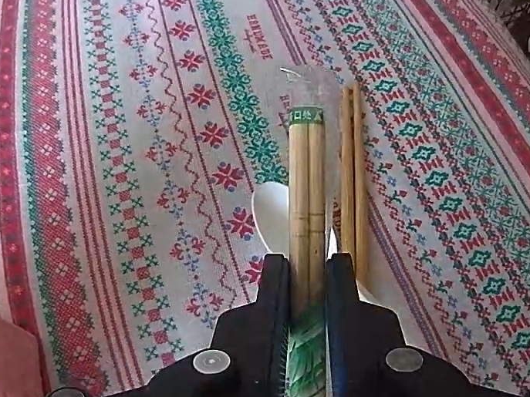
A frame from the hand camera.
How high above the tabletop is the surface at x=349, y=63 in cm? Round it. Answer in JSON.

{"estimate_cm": 0}

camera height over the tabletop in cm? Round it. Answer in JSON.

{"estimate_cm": 23}

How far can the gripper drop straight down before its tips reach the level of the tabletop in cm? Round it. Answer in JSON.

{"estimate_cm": 10}

